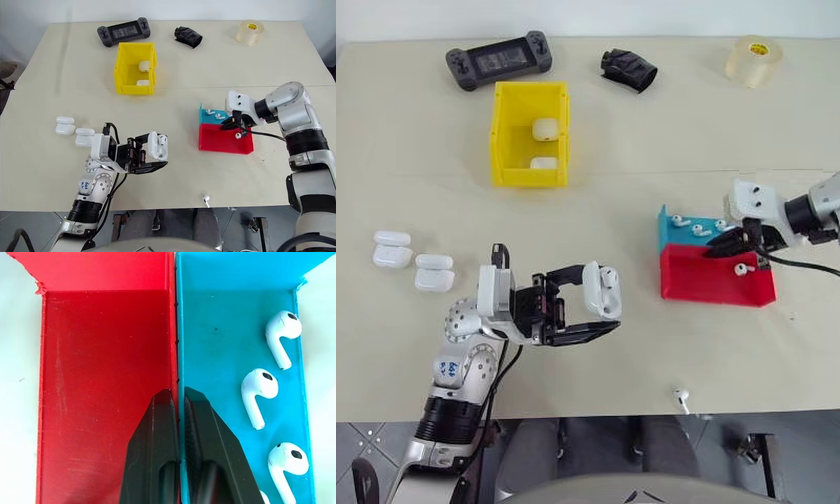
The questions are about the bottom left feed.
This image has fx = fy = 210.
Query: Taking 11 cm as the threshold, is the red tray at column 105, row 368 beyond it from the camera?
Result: yep
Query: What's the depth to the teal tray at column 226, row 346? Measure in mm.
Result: Maybe 164 mm.
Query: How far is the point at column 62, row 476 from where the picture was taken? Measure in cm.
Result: It's 13.6 cm away.
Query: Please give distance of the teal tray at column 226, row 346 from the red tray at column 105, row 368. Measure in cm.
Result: Just about 9.3 cm.
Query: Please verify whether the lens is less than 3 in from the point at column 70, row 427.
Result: nope
